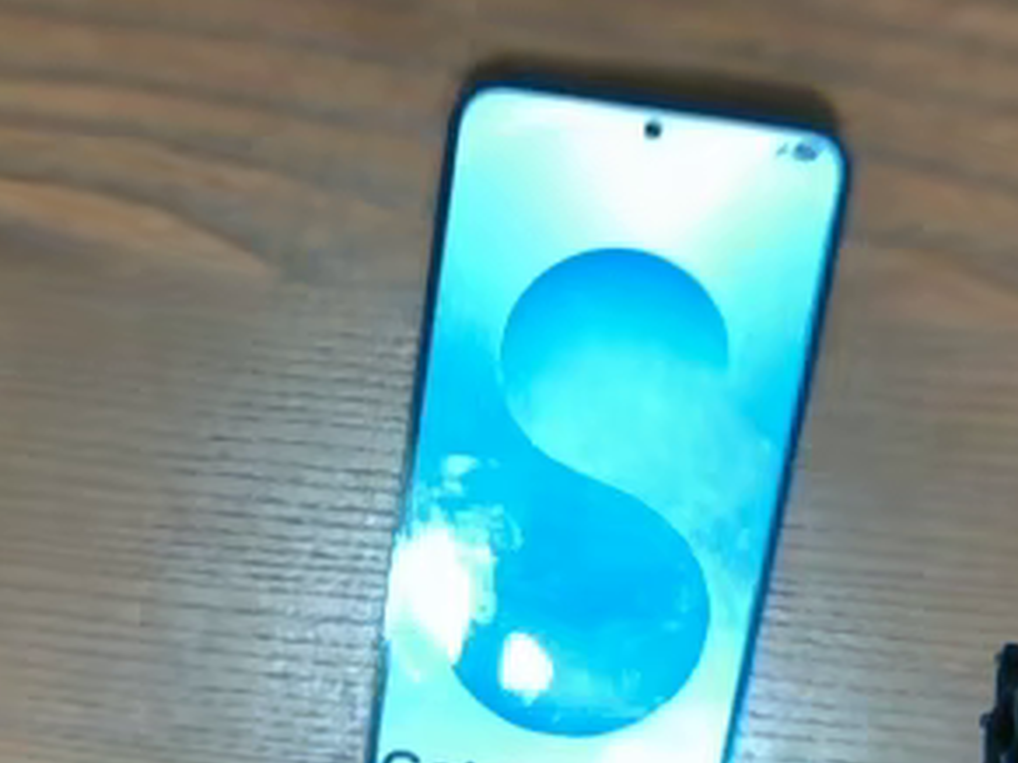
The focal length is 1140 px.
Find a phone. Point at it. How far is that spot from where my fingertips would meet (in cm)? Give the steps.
Where the fingertips would meet: at (473, 723), depth ≈ 9.5 cm
Phone: at (641, 197), depth ≈ 21.3 cm
Ahead = object depth - fingertip depth = 21.3 - 9.5 = 11.8 cm
Right of the fingertips ≈ 3.0 cm
Down from the fingertips ≈ -5.7 cm
Total distance = √(ahead² + right² + down²) = √(11.8² + 3.0² + (-5.7)²) = 13.4 cm
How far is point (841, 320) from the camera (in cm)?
22.5
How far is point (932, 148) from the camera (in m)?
0.217
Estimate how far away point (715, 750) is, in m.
0.235
